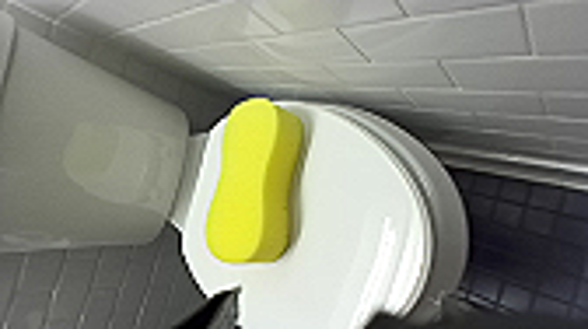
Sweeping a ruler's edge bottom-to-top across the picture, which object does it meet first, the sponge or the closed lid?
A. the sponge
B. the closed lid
B.
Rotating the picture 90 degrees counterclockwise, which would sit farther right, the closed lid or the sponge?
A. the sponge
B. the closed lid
B.
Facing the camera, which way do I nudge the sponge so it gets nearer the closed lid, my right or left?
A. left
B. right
A.
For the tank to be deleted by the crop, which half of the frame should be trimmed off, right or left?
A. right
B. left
B.
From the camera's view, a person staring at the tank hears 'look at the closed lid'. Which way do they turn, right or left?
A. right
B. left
A.
